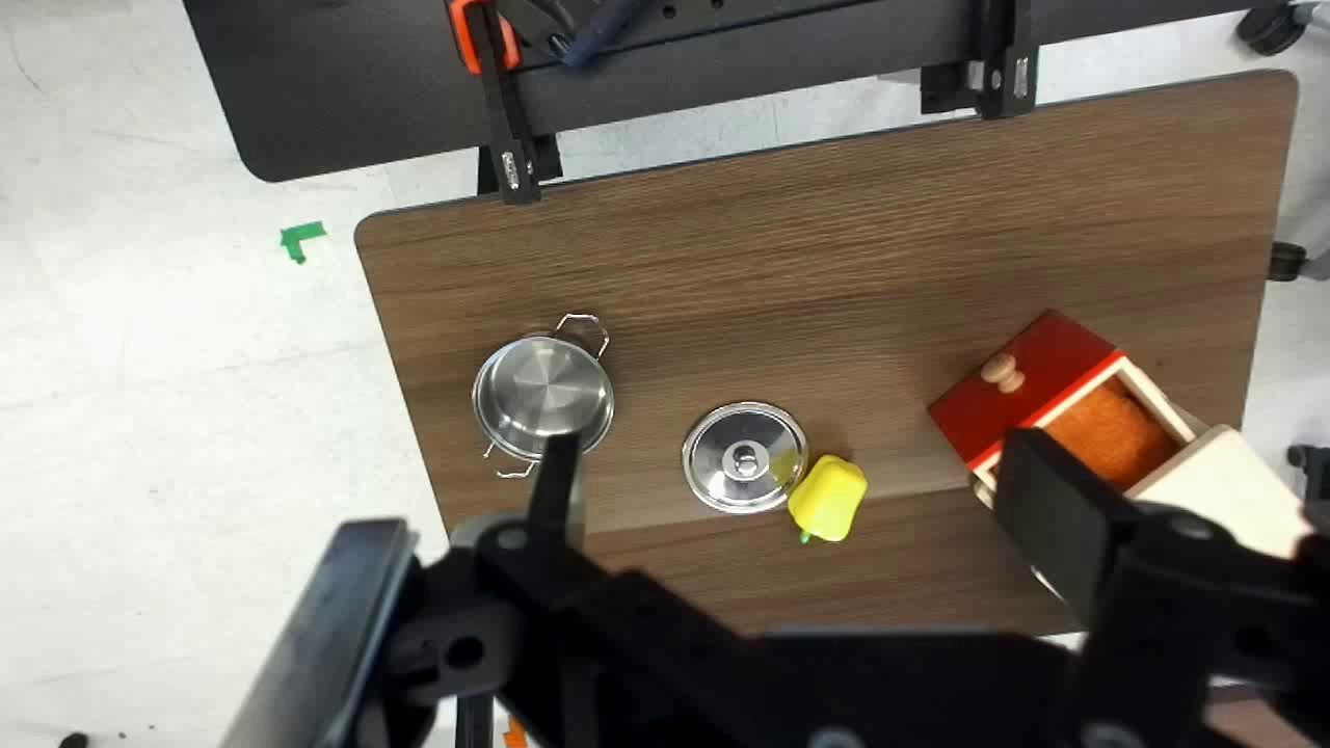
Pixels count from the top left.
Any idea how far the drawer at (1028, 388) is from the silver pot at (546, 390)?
34 cm.
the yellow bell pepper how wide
5 cm.
